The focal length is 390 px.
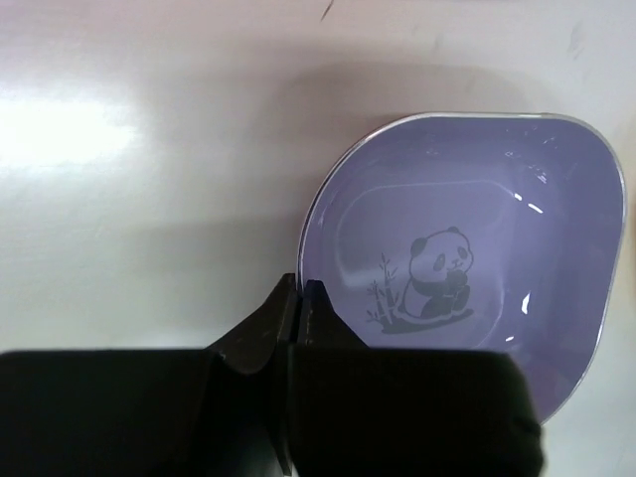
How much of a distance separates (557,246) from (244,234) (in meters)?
0.145

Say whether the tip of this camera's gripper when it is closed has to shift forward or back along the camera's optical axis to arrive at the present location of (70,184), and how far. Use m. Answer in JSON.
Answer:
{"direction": "back", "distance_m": 0.024}

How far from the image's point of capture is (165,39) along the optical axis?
123 millimetres

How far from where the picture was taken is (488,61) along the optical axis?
0.159m

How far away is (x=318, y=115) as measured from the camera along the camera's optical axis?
144 mm

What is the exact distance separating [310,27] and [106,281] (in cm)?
11.4

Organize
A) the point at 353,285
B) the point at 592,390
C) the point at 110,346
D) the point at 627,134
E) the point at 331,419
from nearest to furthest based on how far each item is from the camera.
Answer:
the point at 331,419
the point at 110,346
the point at 353,285
the point at 627,134
the point at 592,390

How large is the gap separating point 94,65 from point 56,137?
0.026m

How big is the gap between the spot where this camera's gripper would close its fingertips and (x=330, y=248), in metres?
0.022

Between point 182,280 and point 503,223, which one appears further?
point 503,223

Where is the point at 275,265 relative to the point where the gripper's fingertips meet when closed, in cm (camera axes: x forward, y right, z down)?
(0.5, -1.1, -0.7)

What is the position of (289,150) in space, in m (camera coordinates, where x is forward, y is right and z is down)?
(0.144, -0.010, -0.034)

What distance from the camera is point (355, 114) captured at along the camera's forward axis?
148 millimetres

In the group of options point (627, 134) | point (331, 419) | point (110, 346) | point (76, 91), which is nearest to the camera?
point (331, 419)

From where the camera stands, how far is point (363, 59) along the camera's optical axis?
14.4cm

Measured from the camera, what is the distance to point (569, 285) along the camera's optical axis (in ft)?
0.598

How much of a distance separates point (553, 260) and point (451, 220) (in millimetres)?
56

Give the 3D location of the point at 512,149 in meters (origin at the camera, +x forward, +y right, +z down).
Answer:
(0.164, 0.082, -0.039)

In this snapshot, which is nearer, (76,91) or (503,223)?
(76,91)

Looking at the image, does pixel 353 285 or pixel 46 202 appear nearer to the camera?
pixel 46 202

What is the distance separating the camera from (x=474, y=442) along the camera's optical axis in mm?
30

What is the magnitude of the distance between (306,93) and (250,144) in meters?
0.027

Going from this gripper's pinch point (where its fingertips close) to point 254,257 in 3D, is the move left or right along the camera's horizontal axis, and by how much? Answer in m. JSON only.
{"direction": "left", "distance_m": 0.018}

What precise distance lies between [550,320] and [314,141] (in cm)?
14.4

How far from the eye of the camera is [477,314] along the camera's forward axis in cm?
19.5

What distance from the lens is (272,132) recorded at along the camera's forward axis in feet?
0.462

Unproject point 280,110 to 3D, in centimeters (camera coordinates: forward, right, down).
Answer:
(14.0, -1.3, -4.7)
